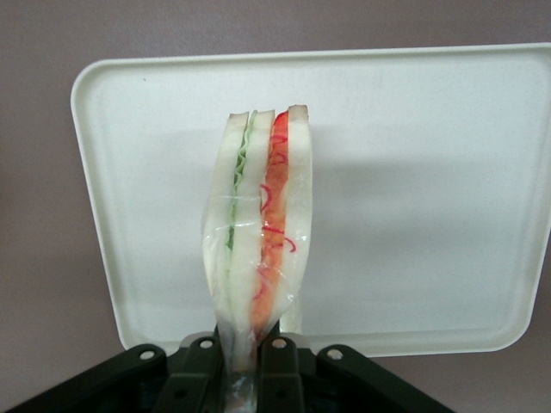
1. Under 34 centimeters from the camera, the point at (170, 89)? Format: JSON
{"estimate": true}
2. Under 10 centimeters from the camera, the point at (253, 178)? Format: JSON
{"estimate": false}
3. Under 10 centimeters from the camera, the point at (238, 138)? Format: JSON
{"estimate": false}
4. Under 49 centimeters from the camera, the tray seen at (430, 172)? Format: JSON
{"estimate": true}
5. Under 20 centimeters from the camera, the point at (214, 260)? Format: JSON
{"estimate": true}
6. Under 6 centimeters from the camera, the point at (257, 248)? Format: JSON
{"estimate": false}
